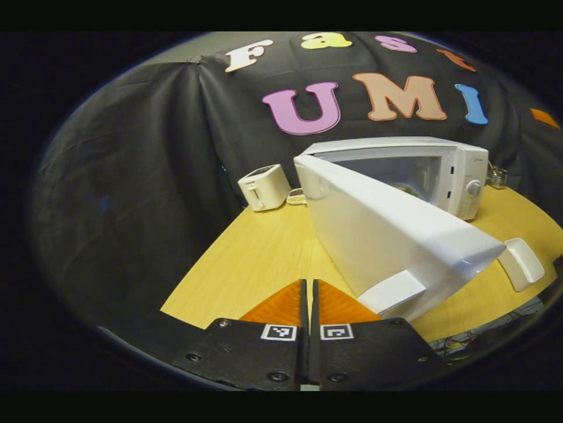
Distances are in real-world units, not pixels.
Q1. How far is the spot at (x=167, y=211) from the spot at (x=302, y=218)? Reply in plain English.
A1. In the real scene, the spot at (x=167, y=211) and the spot at (x=302, y=218) are separated by 505 mm, point to point.

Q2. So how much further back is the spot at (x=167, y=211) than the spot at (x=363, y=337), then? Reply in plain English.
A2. Depth-wise, the spot at (x=167, y=211) exceeds the spot at (x=363, y=337) by 564 mm.

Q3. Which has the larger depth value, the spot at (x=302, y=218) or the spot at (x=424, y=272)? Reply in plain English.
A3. When the spot at (x=302, y=218) and the spot at (x=424, y=272) are compared by camera distance, the farther is the spot at (x=302, y=218).

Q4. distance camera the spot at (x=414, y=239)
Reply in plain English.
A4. The camera's distance to the spot at (x=414, y=239) comes out to 92 mm.

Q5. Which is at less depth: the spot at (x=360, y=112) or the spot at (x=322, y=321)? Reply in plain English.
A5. Between the spot at (x=360, y=112) and the spot at (x=322, y=321), the lens is nearest to the spot at (x=322, y=321).

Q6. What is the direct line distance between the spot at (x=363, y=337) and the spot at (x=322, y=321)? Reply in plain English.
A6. The segment joining the spot at (x=363, y=337) and the spot at (x=322, y=321) has a length of 28 mm.

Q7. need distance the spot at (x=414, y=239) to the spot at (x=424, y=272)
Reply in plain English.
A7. Taking depth into account, the spot at (x=414, y=239) and the spot at (x=424, y=272) are 26 mm apart.

